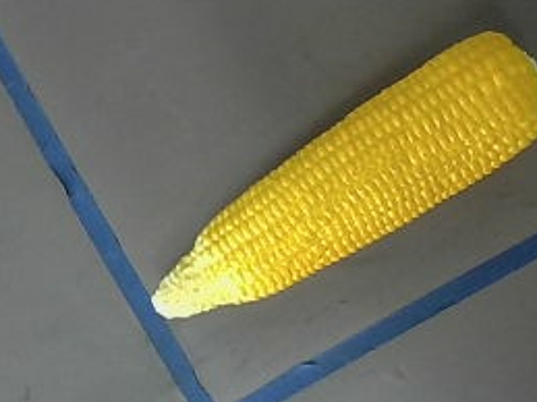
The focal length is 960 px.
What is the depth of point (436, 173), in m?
0.37
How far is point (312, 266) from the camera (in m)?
0.38
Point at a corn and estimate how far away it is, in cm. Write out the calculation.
Pixel: (469, 110)
Endpoints: (159, 312), (536, 66)
Span in pixels = √((536 - 159)² + (312 - 66)²) = 450 px
Physical span ≈ 17.9 cm
Depth = focal length × physical span / span in pixels = 960 × 17.9 / 450 = 38.2 cm
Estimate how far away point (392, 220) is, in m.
0.38
